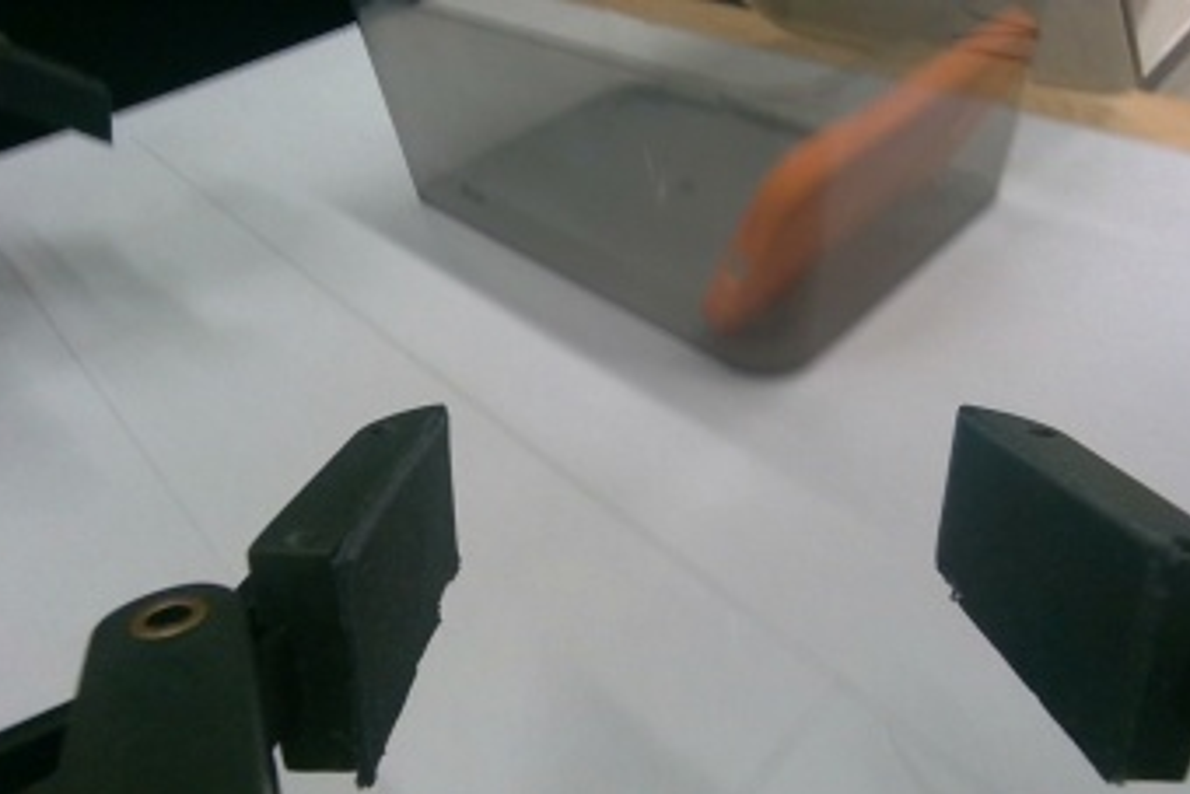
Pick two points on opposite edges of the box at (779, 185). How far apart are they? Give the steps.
Physical size ≈ 24.9 cm
Endpoints: (418, 185), (995, 185)
Size in pixels = 995 - 418 = 577 px
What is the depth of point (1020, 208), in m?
0.311
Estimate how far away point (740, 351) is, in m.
0.255
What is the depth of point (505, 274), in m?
0.317
